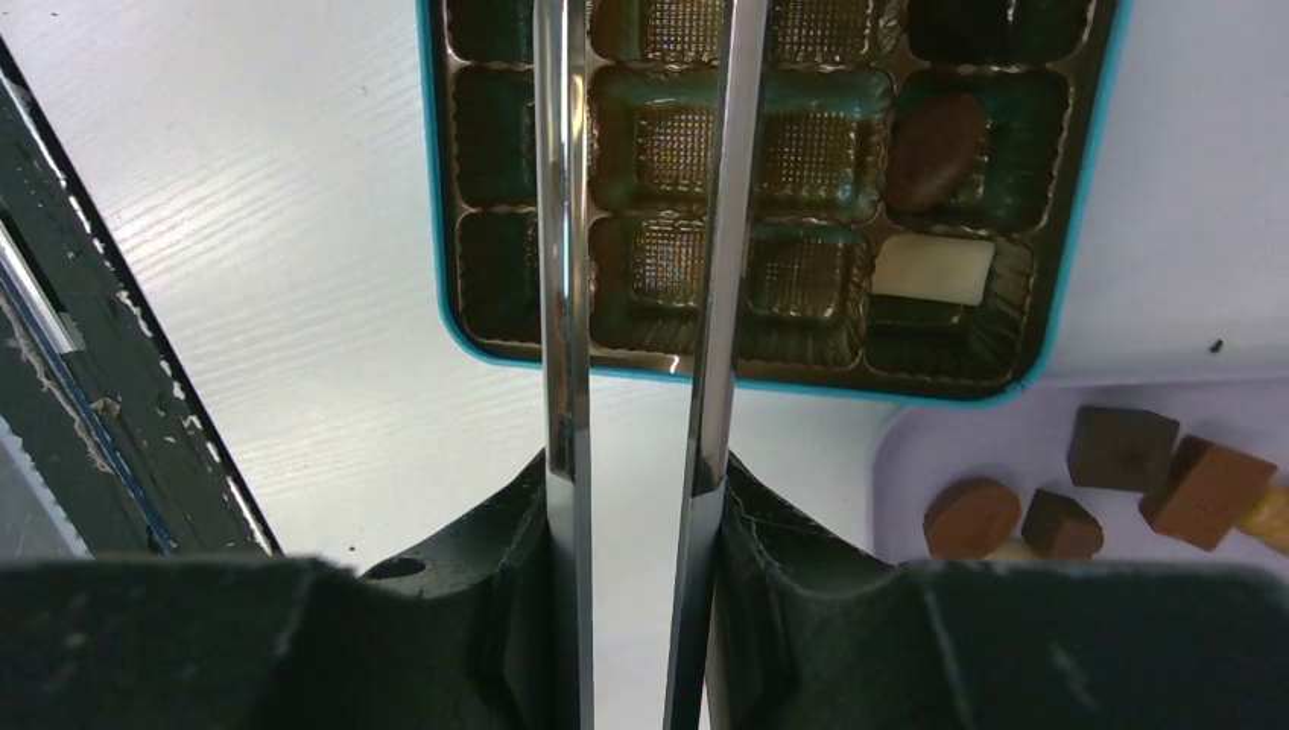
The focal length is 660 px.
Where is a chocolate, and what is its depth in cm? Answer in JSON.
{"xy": [1121, 444], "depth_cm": 21.7}
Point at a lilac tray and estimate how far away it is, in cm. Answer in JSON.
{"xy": [1005, 441], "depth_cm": 23.9}
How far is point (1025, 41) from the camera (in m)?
0.170
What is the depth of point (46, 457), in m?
0.346
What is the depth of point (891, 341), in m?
0.205
